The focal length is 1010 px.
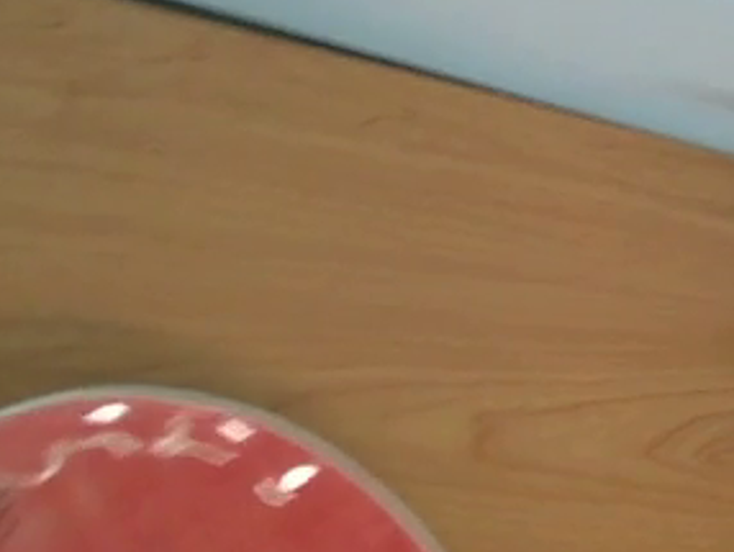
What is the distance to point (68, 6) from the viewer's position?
465 millimetres

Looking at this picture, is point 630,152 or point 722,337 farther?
point 630,152

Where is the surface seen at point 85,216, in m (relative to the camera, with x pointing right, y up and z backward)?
(-0.110, 0.023, -0.415)

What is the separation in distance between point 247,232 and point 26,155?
0.298 ft

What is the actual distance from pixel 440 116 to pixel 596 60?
97 millimetres

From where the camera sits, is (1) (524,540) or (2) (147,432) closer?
(2) (147,432)

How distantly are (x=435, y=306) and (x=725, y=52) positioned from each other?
0.228 metres

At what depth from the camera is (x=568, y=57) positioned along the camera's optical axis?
53.9 centimetres

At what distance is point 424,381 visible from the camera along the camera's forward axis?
1.413ft

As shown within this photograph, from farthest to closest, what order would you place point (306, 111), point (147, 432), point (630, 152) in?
point (630, 152)
point (306, 111)
point (147, 432)

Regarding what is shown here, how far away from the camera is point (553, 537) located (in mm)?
412

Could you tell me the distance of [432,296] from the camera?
45.5cm

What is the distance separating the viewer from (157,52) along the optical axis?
470 millimetres

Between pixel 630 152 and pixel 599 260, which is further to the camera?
pixel 630 152

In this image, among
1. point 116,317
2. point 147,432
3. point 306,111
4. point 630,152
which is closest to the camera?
point 147,432

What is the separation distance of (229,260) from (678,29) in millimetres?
269

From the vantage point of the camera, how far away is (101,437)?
12.30 inches

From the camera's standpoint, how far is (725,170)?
57.9cm

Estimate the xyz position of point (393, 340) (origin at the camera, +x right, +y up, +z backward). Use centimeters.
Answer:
(1.3, -2.8, -43.5)

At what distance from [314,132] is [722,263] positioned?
0.234 m

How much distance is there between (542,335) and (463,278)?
0.046 metres

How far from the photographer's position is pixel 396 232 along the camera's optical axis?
18.35 inches

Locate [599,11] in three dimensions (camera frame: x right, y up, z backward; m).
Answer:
(0.119, 0.135, -0.512)
